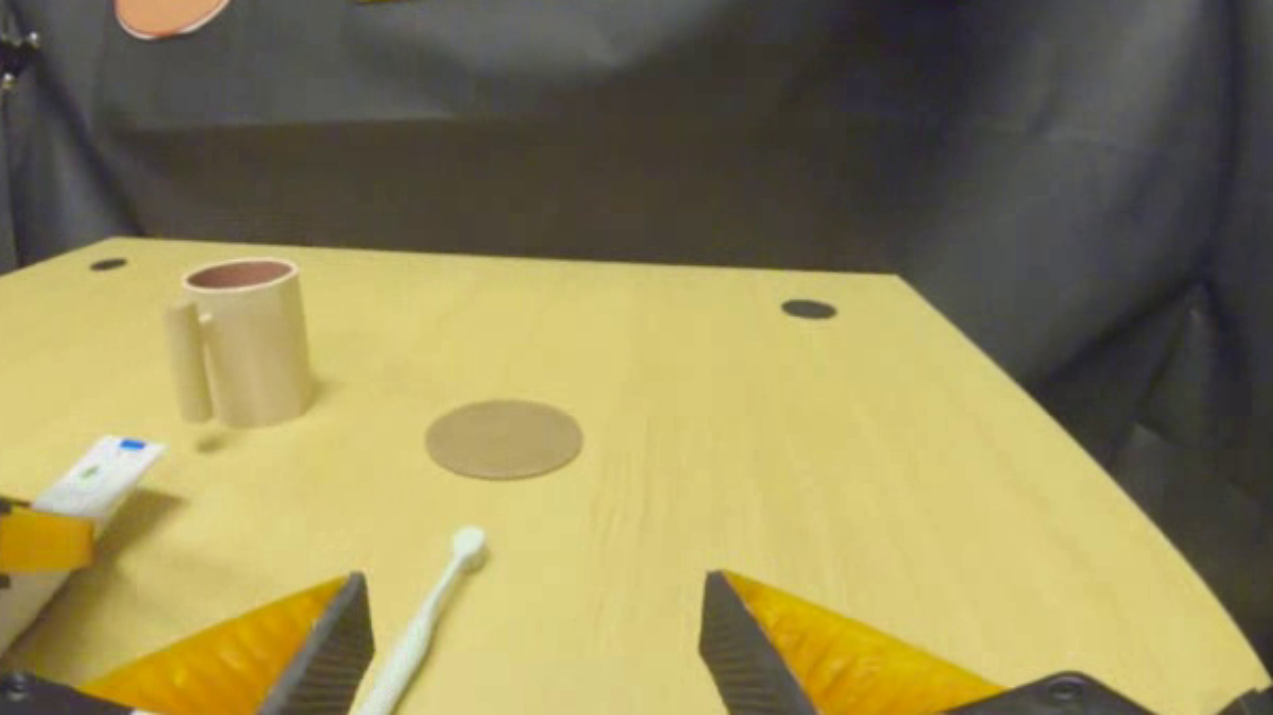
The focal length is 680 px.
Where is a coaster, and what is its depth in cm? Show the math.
Pixel: (501, 439)
Opposite edges: (425, 440), (581, 440)
Span in pixels = 581 - 425 = 156 px
Actual span ≈ 9.6 cm
Distance = focal length · actual span / span in pixels = 680 · 9.6 / 156 = 41.8 cm
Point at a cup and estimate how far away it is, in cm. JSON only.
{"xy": [237, 319], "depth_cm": 38.0}
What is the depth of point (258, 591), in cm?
25.5
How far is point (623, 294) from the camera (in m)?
0.670
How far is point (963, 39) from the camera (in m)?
0.566
